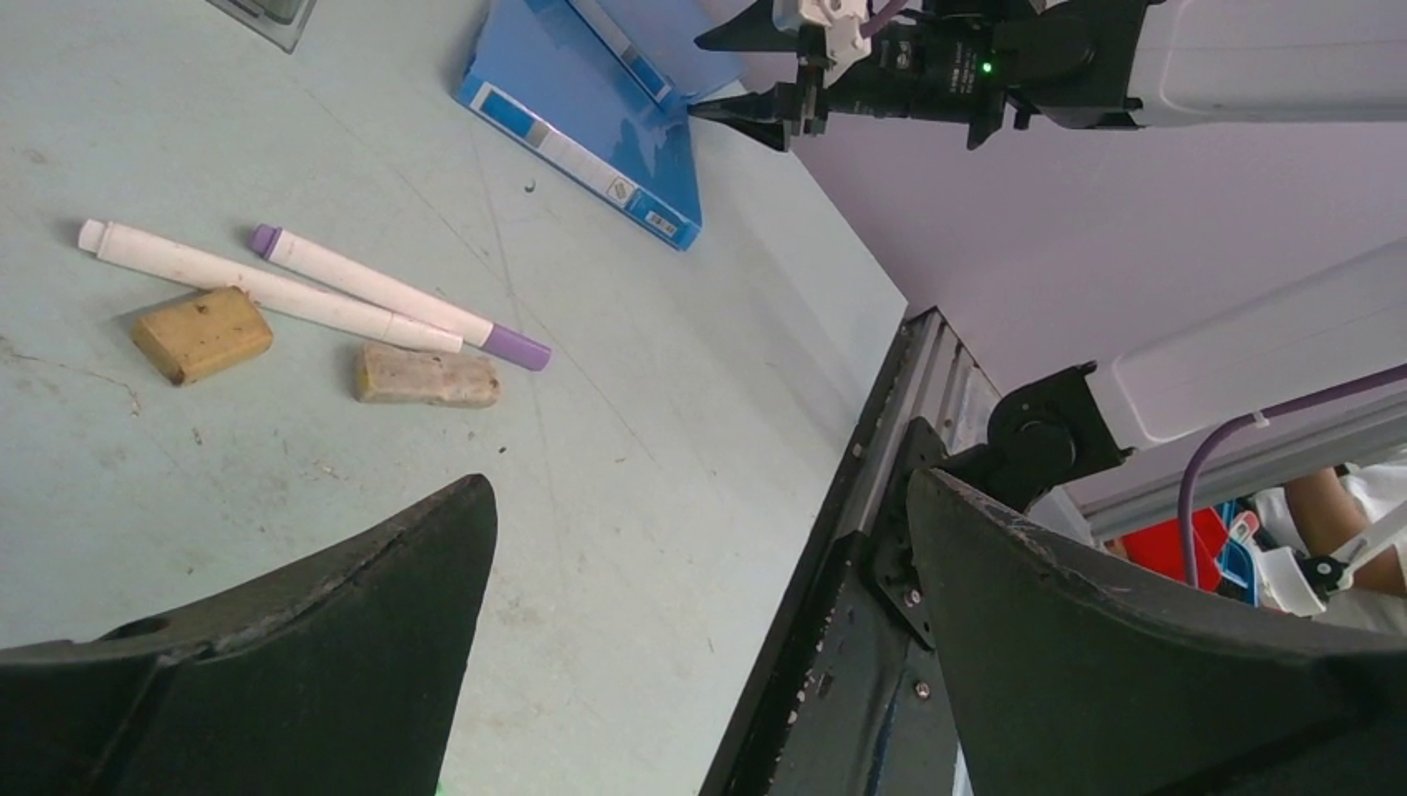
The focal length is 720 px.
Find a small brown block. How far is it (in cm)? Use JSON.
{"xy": [203, 335], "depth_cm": 22.1}
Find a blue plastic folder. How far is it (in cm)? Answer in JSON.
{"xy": [550, 87], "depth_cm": 41.4}
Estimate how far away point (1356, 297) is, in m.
0.339
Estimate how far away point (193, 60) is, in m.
0.277
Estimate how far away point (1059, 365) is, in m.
0.737
